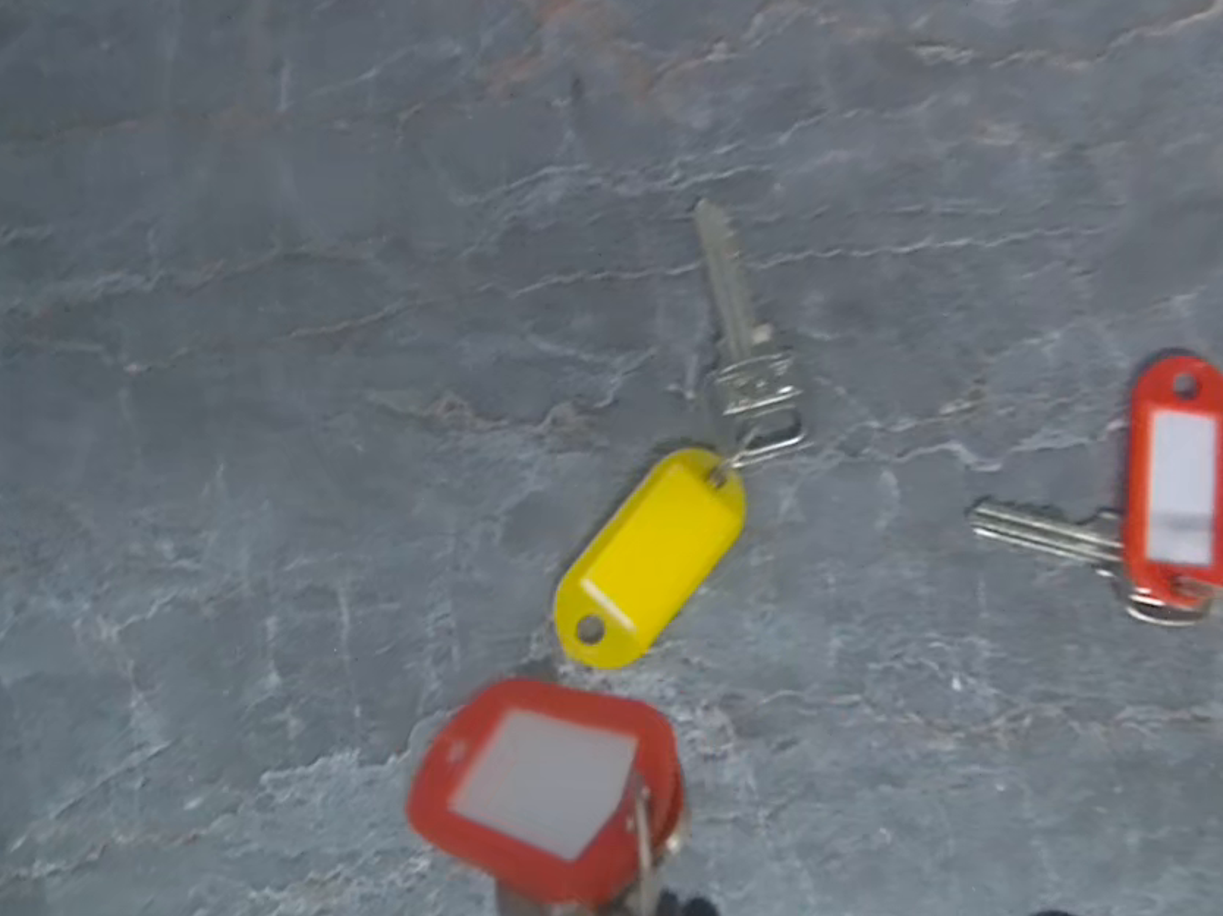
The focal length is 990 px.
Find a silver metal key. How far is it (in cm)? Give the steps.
Pixel: (760, 397)
Opposite edges: (706, 201), (771, 455)
Apparent size = √((771 - 706)² + (455 - 201)²) = 262 px
Physical size ≈ 5.3 cm
Depth = focal length · physical size / apparent size = 990 · 5.3 / 262 = 20.0 cm
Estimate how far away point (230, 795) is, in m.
0.20
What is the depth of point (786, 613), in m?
0.21
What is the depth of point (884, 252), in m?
0.21
